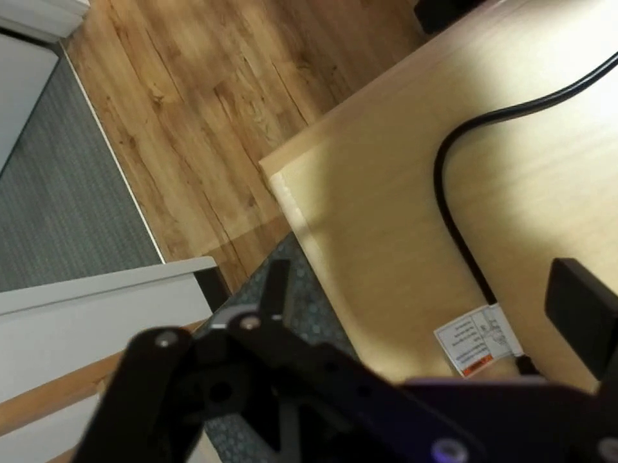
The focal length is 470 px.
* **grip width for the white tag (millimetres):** 59
